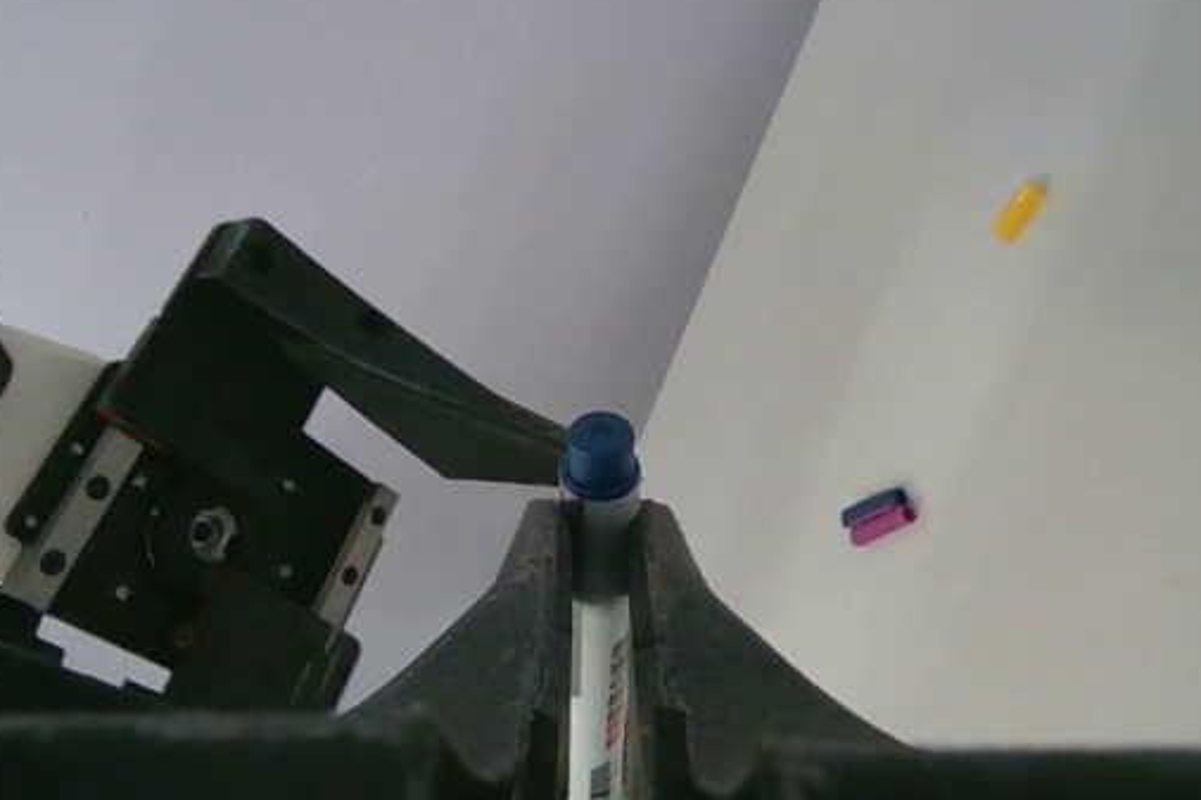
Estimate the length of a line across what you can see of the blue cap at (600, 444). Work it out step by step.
True size ≈ 1.1 cm
Edges: (600, 411), (600, 499)
Size in pixels = 499 − 411 = 88 px
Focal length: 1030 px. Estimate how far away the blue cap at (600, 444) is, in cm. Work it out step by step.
Distance from the camera = focal length × true size ÷ size in pixels = 1030 × 1.1 ÷ 88 = 12.9 cm
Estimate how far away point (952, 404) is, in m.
0.542
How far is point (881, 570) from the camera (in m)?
0.552
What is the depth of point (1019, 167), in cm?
55.3
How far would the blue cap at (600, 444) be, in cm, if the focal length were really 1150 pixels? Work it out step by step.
Distance from the camera = focal length × true size ÷ size in pixels = 1150 × 1.1 ÷ 88 = 14.4 cm
